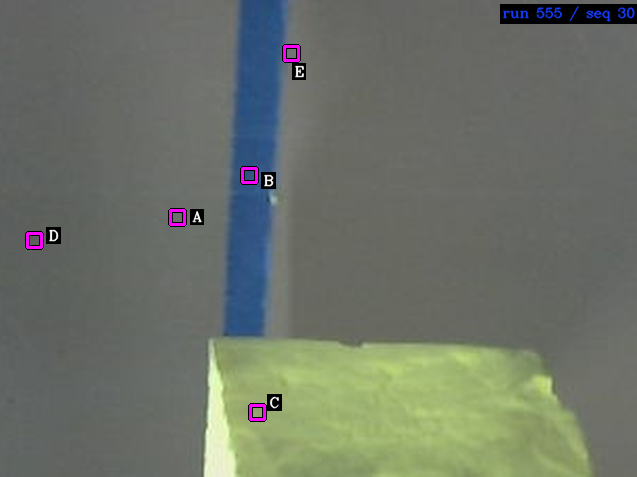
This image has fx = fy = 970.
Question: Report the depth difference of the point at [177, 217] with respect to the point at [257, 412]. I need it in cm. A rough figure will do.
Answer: 6 cm

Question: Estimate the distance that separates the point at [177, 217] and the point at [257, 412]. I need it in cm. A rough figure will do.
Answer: 7 cm

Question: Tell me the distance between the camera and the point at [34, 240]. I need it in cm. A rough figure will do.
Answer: 22 cm

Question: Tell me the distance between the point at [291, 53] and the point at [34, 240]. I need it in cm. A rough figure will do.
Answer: 7 cm

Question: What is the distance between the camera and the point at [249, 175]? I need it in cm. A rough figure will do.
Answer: 22 cm

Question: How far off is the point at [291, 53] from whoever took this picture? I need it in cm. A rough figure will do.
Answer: 21 cm

